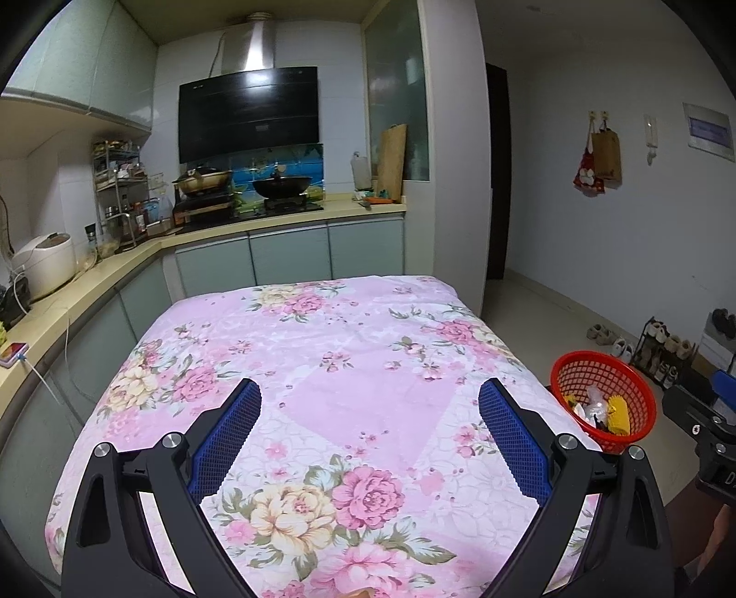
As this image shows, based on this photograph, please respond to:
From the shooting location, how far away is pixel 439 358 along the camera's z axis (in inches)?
15.33

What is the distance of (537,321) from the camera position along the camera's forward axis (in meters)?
1.759

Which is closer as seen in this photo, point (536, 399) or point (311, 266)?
point (536, 399)

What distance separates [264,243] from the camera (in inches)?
46.81

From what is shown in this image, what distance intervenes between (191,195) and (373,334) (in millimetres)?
1323

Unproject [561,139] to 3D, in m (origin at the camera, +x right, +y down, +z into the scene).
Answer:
(1.481, -1.267, 1.506)

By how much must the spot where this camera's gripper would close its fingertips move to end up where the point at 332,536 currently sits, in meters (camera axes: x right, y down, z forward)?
(-0.028, 0.153, 0.042)

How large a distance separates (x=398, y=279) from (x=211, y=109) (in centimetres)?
150.9

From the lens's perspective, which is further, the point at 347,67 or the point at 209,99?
the point at 347,67

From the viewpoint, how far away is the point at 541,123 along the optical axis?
63.48 inches

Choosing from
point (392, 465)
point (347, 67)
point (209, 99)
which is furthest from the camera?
point (347, 67)

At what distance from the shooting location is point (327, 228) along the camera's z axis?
1262 mm

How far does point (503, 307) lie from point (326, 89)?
1969 millimetres

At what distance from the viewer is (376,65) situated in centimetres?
125.7

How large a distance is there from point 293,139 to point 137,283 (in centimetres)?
116.1

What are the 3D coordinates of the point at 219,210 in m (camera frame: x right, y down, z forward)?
(-0.738, -0.474, 1.221)

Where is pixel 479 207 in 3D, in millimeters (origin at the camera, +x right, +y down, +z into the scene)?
(503, -441, 1157)

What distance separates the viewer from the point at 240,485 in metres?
0.212

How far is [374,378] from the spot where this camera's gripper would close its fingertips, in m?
0.241

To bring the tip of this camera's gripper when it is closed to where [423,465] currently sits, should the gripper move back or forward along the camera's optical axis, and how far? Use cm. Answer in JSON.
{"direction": "forward", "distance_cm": 10.8}

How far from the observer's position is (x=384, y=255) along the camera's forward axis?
4.633 feet

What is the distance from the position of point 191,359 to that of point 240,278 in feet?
2.939

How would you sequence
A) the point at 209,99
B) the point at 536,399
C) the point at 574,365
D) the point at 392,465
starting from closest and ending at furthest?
1. the point at 392,465
2. the point at 536,399
3. the point at 574,365
4. the point at 209,99

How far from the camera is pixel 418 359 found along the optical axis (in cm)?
39.4

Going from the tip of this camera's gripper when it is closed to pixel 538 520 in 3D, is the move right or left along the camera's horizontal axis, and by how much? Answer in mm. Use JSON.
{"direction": "right", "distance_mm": 38}

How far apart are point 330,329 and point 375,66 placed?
1712 millimetres

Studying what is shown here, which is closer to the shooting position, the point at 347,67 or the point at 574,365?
the point at 574,365
